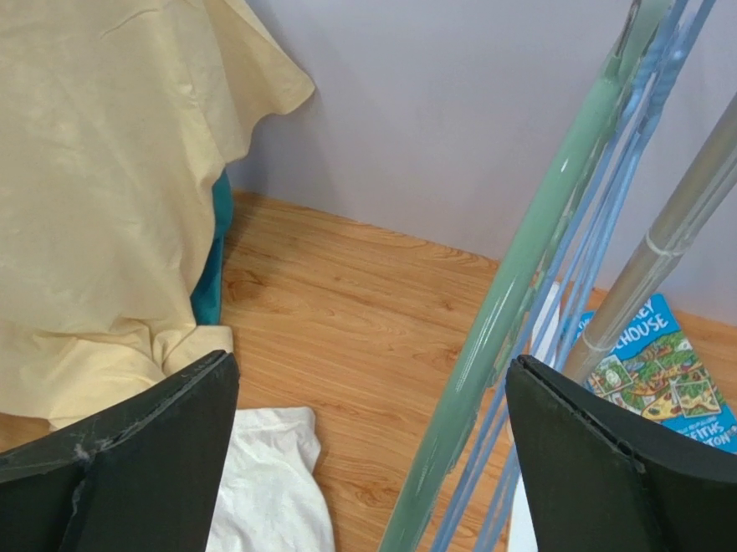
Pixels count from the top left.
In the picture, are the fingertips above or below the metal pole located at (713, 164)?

below

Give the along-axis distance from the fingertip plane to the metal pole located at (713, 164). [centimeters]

9.2 cm

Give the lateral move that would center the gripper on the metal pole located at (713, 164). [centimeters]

right: 13.3 cm

